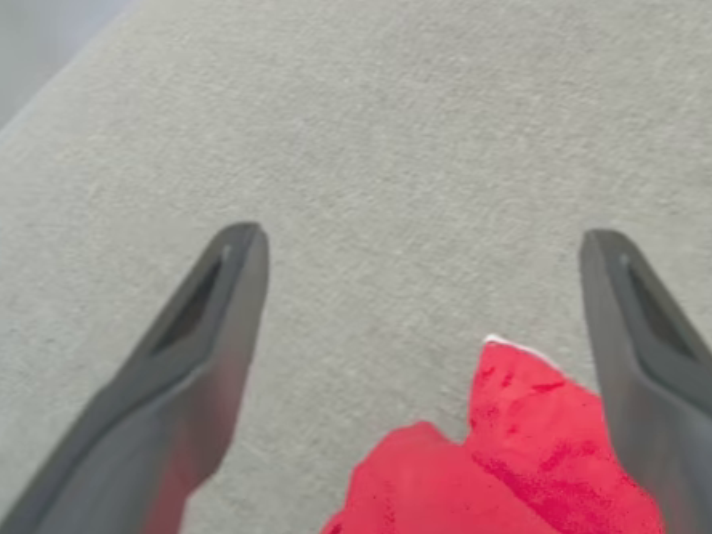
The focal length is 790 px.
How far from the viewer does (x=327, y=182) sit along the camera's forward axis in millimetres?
375

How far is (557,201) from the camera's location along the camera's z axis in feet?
1.014

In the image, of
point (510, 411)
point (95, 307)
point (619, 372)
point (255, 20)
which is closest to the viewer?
point (619, 372)

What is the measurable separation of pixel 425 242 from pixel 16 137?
370 millimetres

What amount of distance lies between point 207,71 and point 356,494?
1.037 feet

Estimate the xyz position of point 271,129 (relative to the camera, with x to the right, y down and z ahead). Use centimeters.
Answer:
(-4.5, -7.4, 41.9)

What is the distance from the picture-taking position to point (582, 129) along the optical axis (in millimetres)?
324

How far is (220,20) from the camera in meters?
0.518

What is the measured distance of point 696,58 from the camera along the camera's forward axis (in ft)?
1.053

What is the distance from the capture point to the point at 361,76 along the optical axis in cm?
41.1

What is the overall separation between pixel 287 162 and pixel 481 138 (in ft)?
0.341

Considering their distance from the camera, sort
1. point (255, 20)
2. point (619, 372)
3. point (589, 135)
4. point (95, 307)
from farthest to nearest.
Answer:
point (255, 20)
point (95, 307)
point (589, 135)
point (619, 372)

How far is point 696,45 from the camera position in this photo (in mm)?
326

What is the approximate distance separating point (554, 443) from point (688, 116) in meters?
0.159

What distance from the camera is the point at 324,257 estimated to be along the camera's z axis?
0.350 m

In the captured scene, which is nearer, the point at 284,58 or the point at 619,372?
the point at 619,372

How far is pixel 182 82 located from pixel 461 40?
7.56 inches

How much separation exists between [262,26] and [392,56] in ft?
0.398

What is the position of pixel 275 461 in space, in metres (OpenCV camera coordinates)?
(-0.030, 0.072, 0.310)

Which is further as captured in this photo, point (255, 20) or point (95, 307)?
point (255, 20)

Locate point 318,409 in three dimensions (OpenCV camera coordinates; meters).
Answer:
(-0.014, 0.054, 0.311)

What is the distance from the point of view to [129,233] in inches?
16.90
